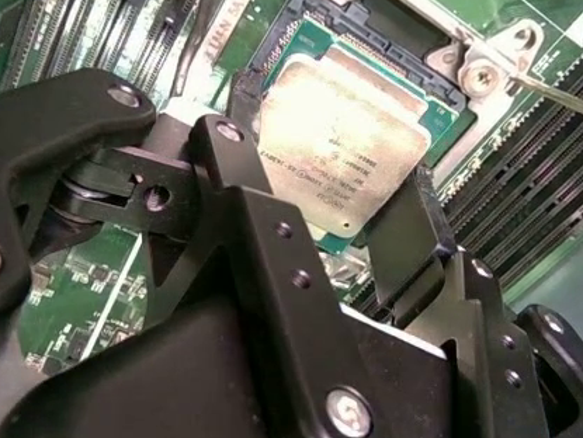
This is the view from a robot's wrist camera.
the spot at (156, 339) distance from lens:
72 millimeters
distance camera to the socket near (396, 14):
134 millimeters
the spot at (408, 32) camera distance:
137 millimeters
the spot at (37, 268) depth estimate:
180 millimeters
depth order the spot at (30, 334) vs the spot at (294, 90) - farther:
The spot at (30, 334)
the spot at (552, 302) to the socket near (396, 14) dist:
104 millimeters
